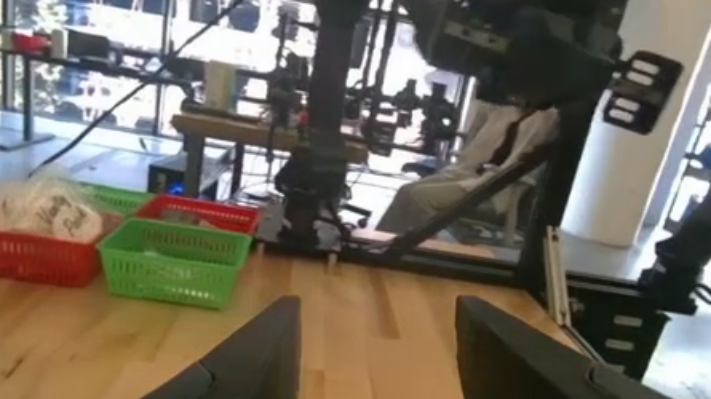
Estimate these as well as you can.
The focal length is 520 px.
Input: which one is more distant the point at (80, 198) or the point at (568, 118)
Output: the point at (568, 118)
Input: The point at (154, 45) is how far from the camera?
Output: ~3.98 metres
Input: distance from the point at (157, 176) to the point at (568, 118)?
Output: ~2.35 metres
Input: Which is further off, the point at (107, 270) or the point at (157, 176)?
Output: the point at (157, 176)
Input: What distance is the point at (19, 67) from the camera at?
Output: ~4.01 metres
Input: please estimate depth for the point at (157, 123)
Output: ~4.07 metres
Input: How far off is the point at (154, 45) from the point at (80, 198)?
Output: ~3.81 metres
